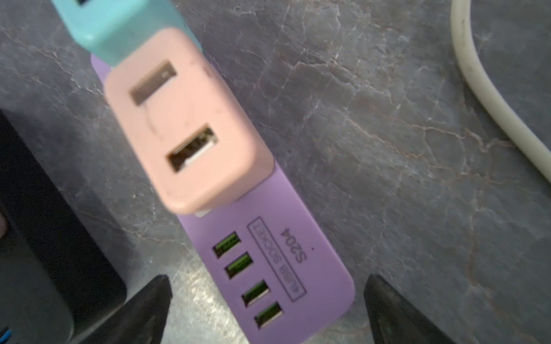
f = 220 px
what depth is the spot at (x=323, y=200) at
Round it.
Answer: About 0.12 m from the camera.
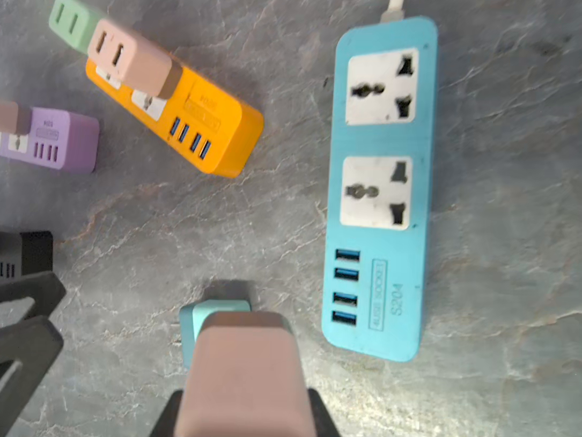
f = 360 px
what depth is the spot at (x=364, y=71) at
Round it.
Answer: About 0.19 m from the camera.
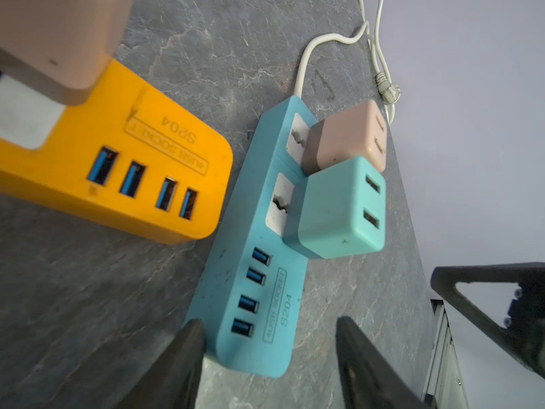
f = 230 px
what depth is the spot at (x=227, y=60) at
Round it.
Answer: About 0.16 m from the camera.
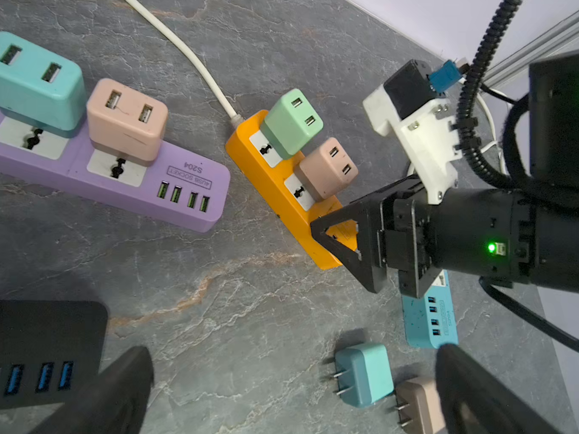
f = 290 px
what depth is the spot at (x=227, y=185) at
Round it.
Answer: About 0.24 m from the camera.
